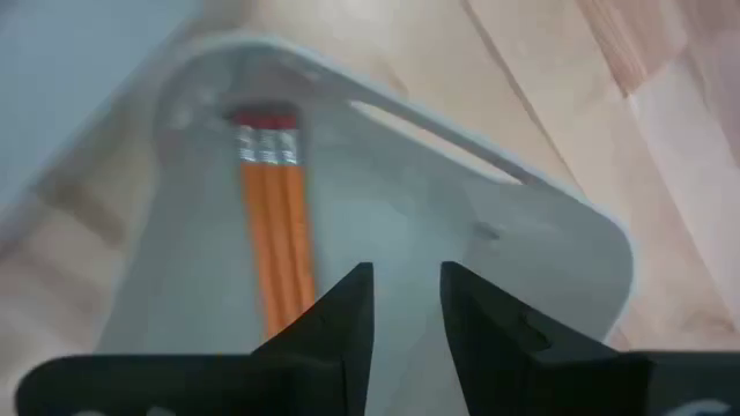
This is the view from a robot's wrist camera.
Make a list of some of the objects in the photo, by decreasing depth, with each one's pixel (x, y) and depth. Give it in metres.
light gray plastic object: [392, 184]; 0.169 m
orange pencil: [278, 214]; 0.157 m
orange pencil: [293, 173]; 0.155 m
orange pencil: [252, 171]; 0.151 m

